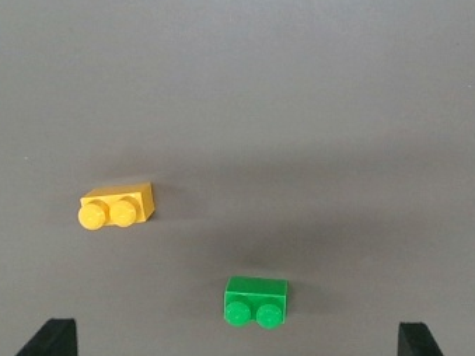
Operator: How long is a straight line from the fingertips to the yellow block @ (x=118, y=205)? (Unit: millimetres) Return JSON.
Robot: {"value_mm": 383}
